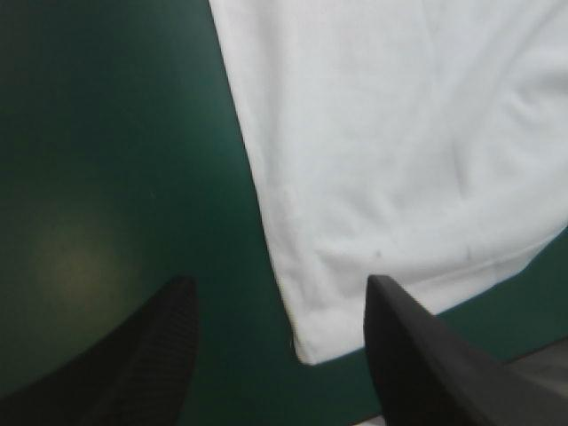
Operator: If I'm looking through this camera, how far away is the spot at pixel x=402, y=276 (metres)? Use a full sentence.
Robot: The spot at pixel x=402, y=276 lies at roughly 0.252 m from the camera.
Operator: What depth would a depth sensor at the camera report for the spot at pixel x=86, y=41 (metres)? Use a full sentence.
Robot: The camera is separated from the spot at pixel x=86, y=41 by 0.241 m.
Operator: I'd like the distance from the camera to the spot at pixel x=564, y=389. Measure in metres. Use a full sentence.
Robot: The spot at pixel x=564, y=389 is at a depth of 0.264 m.
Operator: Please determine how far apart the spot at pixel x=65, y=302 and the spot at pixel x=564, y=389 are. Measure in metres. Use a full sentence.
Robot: Measured in 3D, the distance from the spot at pixel x=65, y=302 to the spot at pixel x=564, y=389 is 0.294 m.
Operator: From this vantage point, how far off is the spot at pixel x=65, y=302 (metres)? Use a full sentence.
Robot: Measured from the camera, the spot at pixel x=65, y=302 is 0.241 m away.
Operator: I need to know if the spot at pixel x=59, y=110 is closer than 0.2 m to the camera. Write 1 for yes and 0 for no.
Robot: 0
